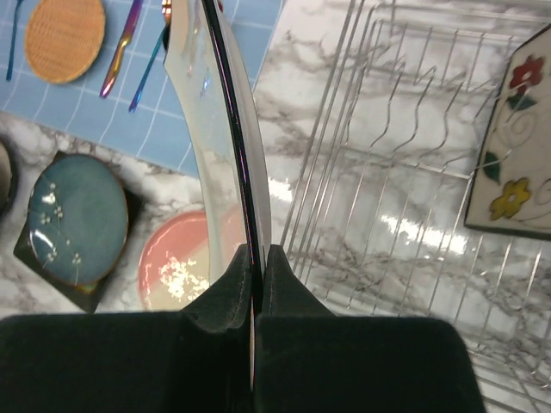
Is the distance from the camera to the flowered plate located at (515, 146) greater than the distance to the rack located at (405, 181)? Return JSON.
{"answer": false}
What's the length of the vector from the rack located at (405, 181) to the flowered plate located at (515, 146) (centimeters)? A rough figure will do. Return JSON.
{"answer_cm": 13}
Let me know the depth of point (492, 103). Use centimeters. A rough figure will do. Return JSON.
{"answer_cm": 41}
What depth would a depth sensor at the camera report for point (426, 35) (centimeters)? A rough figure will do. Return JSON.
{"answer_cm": 44}
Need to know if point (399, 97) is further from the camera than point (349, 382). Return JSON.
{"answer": true}
